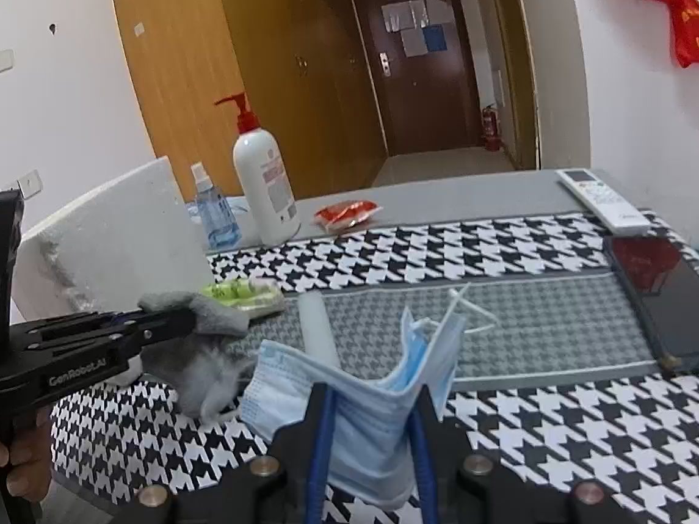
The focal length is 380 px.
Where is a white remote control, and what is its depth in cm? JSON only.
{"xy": [614, 211], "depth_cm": 32.4}
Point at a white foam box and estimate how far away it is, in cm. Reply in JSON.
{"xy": [126, 242], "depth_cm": 28.3}
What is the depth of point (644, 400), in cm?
17.0
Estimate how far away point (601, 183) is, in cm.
38.5
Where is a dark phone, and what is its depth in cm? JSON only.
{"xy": [689, 330], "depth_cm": 18.4}
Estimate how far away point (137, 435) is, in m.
0.23
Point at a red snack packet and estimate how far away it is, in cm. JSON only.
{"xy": [339, 217], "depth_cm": 43.7}
